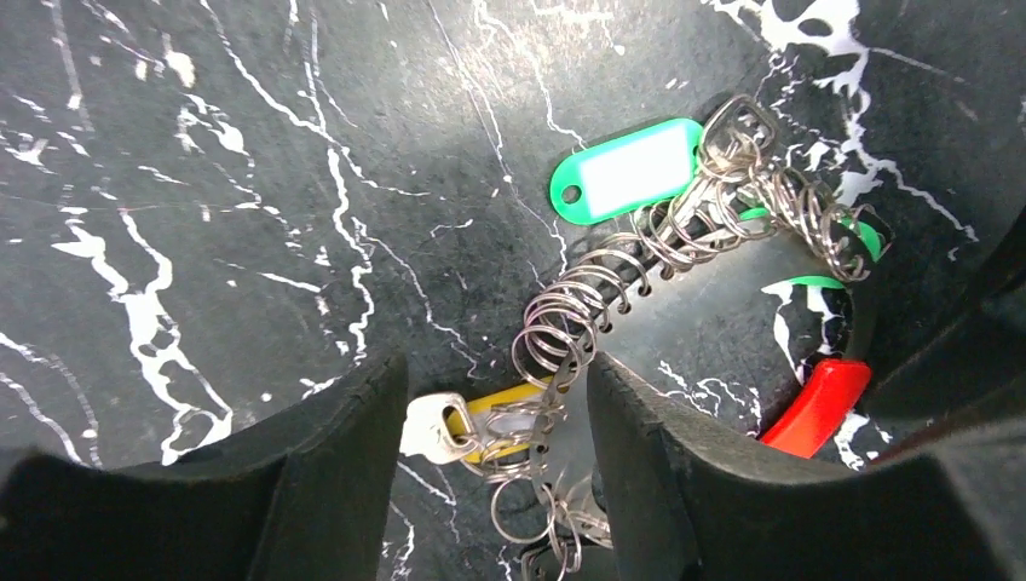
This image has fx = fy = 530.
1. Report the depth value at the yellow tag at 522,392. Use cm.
About 17 centimeters
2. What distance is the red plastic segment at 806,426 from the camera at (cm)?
About 17 centimeters
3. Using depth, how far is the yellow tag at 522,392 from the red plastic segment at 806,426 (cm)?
About 10 centimeters
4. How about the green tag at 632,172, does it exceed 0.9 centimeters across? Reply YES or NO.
YES
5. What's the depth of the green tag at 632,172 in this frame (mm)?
About 152 millimeters
